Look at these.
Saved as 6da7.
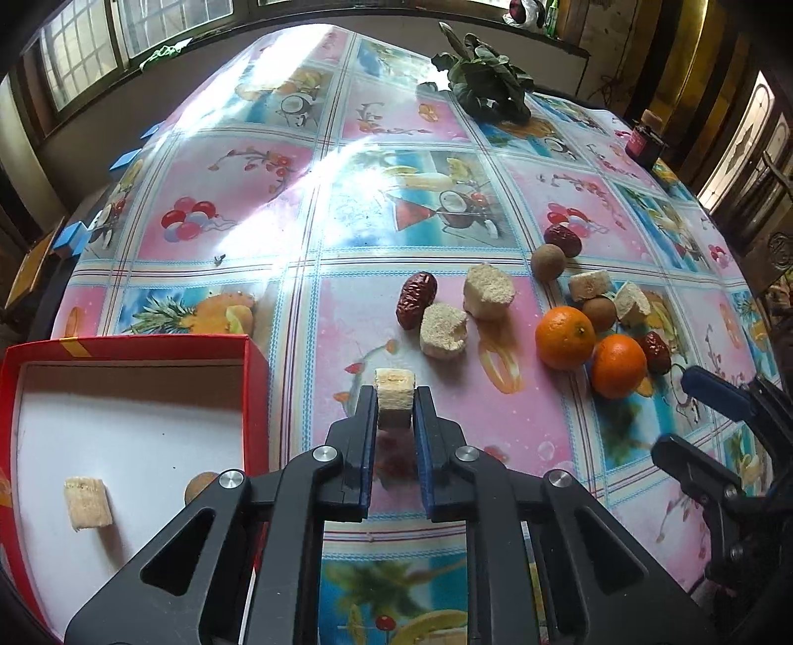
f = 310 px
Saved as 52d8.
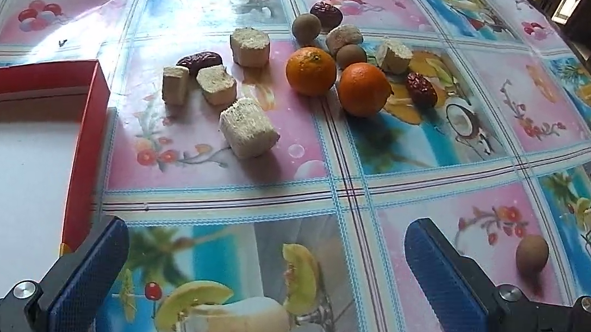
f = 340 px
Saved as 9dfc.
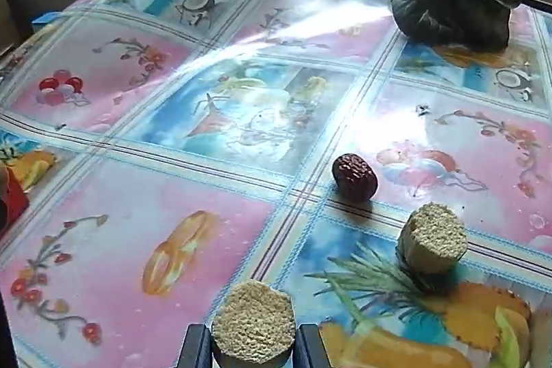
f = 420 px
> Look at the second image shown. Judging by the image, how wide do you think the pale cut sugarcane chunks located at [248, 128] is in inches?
I'd estimate 1.0 in.
